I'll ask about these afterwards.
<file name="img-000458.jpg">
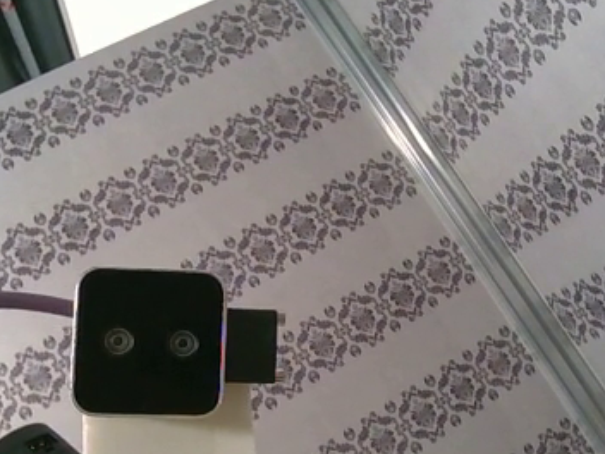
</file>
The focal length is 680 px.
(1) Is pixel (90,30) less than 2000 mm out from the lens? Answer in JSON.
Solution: {"estimate": false}
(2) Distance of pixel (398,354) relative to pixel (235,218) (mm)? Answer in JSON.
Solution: {"estimate_mm": 259}
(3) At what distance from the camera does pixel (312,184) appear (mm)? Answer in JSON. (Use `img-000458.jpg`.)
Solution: {"estimate_mm": 872}
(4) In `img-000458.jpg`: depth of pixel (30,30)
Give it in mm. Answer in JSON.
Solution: {"estimate_mm": 3240}
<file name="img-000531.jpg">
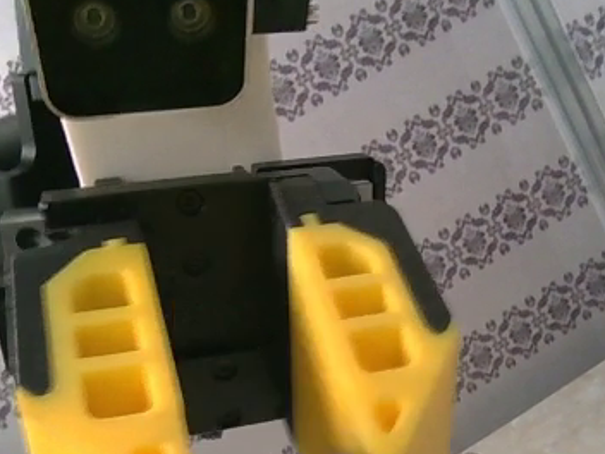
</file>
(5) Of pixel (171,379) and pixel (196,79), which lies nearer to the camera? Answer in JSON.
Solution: {"estimate": "pixel (171,379)"}
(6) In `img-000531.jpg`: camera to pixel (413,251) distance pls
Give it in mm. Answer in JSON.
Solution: {"estimate_mm": 144}
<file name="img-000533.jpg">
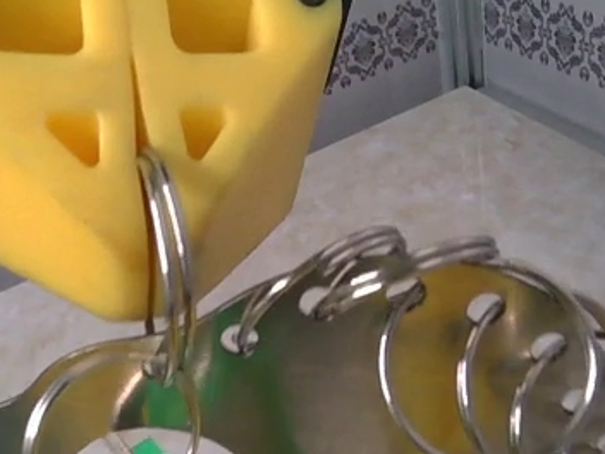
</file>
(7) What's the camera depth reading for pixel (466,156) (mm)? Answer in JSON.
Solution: {"estimate_mm": 720}
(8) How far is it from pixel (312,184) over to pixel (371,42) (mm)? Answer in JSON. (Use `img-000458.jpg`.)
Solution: {"estimate_mm": 204}
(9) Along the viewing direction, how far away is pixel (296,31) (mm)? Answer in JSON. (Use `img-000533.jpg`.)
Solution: {"estimate_mm": 81}
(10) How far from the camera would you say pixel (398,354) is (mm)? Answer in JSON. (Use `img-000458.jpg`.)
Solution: {"estimate_mm": 818}
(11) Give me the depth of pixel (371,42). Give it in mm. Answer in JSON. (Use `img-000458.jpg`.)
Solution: {"estimate_mm": 910}
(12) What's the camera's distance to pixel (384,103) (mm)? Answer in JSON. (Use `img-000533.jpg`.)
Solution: {"estimate_mm": 867}
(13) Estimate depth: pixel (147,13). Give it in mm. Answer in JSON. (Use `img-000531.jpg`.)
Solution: {"estimate_mm": 142}
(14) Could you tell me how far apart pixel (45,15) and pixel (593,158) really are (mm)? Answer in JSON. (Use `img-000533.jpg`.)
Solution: {"estimate_mm": 666}
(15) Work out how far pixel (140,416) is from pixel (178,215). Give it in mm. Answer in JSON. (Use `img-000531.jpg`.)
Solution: {"estimate_mm": 62}
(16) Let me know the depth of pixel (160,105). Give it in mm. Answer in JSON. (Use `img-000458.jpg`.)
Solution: {"estimate_mm": 870}
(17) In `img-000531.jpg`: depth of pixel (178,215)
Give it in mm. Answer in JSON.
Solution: {"estimate_mm": 158}
